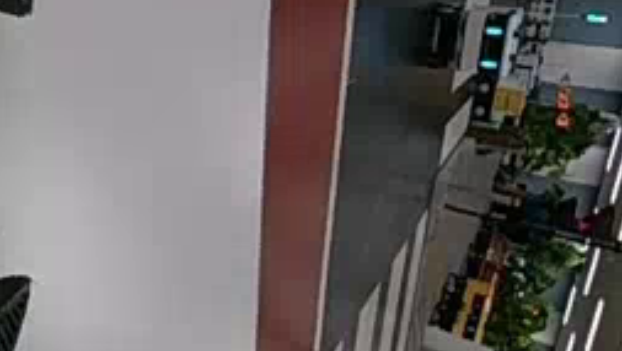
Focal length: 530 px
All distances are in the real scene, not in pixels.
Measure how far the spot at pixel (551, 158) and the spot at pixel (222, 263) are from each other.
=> 28.4 ft
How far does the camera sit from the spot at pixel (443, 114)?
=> 19.9 ft
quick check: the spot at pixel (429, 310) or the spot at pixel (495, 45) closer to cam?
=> The spot at pixel (495, 45)
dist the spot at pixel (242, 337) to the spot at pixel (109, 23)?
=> 1.2 ft
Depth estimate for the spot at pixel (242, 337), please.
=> 1.8 ft
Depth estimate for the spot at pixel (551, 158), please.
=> 27.4 ft
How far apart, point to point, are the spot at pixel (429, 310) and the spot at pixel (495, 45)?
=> 14.3 ft
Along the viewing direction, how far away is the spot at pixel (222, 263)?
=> 1.6 ft
